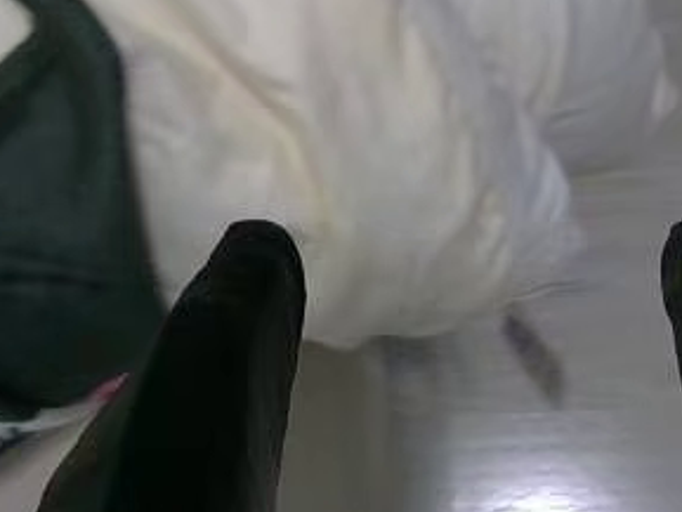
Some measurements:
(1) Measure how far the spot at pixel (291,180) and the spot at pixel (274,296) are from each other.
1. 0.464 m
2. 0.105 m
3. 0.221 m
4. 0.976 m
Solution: 2. 0.105 m
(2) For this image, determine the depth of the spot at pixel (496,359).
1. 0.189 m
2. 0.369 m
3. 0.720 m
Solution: 3. 0.720 m
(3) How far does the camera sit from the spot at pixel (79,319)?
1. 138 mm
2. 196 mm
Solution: 2. 196 mm
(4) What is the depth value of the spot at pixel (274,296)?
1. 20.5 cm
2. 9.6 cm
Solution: 2. 9.6 cm
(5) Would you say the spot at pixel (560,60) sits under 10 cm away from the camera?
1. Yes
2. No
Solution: 2. No
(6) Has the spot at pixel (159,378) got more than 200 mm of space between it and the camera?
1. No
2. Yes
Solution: 1. No
